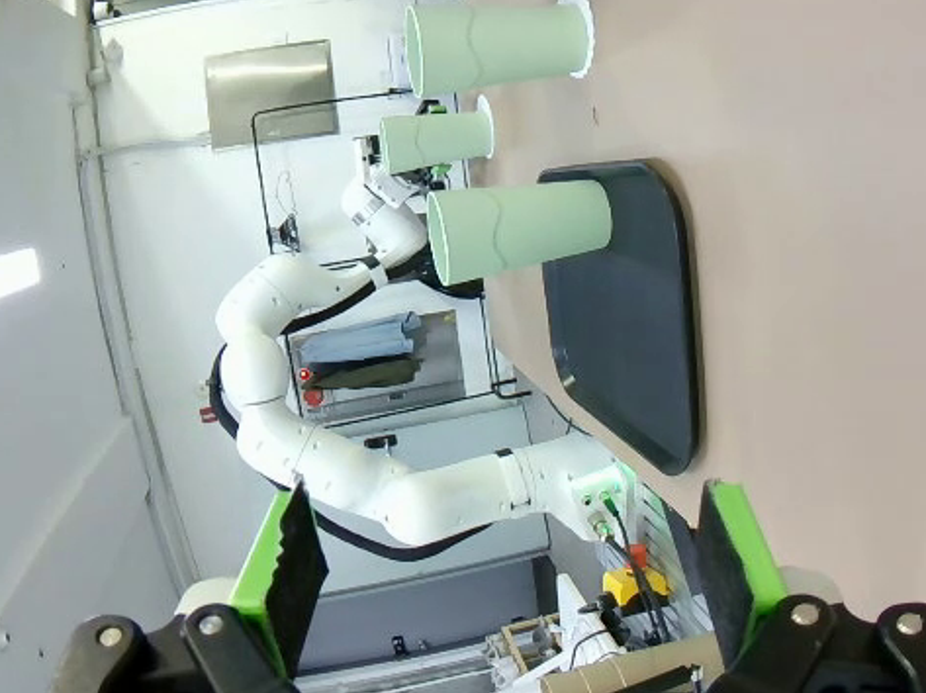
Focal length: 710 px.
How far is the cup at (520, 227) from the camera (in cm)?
63.5
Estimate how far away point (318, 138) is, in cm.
415.1
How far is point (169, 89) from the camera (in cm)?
388.3
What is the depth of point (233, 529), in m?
4.320
